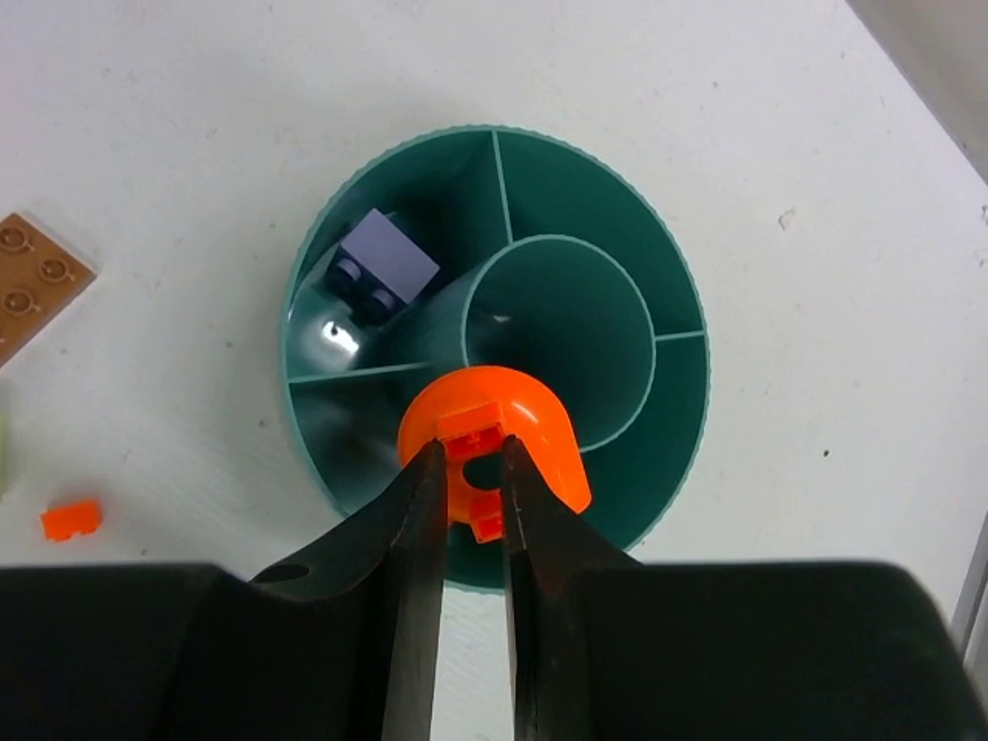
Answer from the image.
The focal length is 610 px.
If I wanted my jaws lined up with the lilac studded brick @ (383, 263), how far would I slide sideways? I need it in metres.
left: 0.034 metres
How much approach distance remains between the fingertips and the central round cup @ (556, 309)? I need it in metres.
roughly 0.073 metres
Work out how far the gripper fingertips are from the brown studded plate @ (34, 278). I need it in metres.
roughly 0.180 metres
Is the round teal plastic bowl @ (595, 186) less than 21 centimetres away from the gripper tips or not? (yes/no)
yes
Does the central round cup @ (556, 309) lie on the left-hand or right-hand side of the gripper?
right
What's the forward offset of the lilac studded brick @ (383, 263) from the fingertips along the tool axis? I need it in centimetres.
roughly 8.6 centimetres
